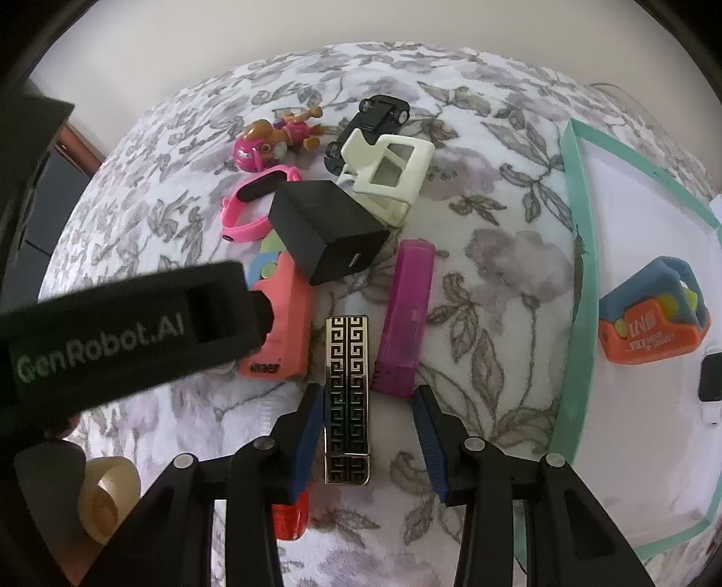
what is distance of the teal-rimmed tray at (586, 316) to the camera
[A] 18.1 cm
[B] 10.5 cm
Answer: [B]
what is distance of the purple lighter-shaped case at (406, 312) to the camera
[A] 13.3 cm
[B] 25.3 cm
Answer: [A]
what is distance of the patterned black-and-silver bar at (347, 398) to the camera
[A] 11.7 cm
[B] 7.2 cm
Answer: [A]
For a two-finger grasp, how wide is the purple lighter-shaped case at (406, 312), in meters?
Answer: 0.020 m
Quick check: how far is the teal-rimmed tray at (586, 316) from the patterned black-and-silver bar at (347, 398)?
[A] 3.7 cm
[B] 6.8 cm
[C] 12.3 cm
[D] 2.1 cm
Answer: [C]
